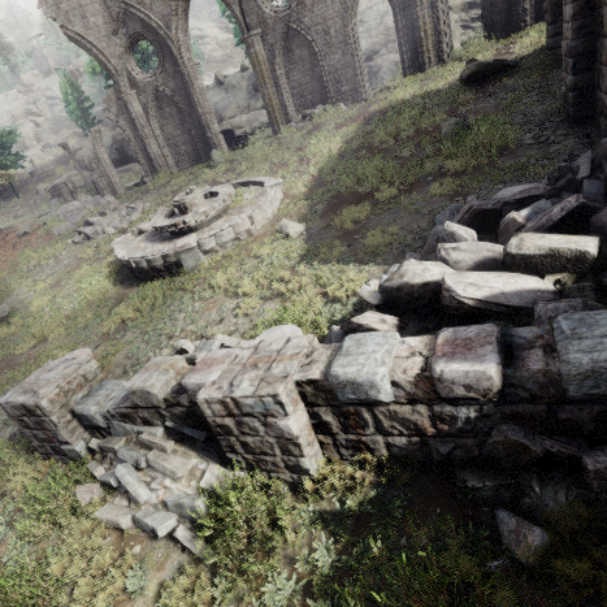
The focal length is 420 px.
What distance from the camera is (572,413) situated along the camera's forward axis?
3979 millimetres

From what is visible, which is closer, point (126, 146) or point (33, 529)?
point (33, 529)

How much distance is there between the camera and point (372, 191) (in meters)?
12.1

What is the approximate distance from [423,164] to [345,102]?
12.2m

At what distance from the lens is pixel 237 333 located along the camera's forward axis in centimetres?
900

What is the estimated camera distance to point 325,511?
16.2 feet

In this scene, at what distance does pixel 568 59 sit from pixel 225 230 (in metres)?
9.12

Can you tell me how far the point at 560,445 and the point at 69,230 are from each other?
82.5 feet

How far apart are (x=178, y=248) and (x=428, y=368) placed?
30.8ft

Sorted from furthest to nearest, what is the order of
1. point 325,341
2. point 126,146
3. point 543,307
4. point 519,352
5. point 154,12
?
point 126,146 > point 154,12 > point 325,341 > point 543,307 > point 519,352

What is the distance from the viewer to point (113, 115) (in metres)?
25.2

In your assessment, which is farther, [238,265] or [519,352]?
[238,265]

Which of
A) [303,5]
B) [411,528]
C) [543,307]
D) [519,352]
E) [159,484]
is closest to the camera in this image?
[519,352]

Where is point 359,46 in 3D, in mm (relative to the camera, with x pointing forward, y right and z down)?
(21642, 2634, -12201)

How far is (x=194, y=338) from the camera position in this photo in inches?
374

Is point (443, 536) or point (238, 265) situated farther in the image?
point (238, 265)

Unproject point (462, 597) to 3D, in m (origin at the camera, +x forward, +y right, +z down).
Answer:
(3.77, 1.52, 2.83)

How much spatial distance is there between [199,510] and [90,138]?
2347 inches

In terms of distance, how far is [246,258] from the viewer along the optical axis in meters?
11.8

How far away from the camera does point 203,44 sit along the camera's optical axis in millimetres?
77926

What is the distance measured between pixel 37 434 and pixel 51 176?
2381 inches

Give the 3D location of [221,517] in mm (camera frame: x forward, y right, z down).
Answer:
(5035, -1053, 2766)

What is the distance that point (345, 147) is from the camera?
15920 millimetres
